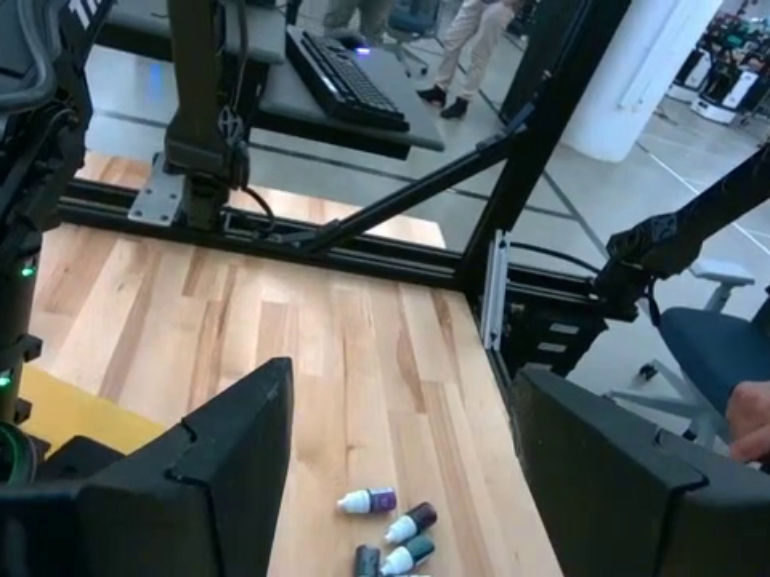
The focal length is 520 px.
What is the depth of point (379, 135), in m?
0.95
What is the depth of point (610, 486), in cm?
7.2
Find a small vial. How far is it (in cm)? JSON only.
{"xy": [417, 520], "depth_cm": 41.7}
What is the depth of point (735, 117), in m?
5.19
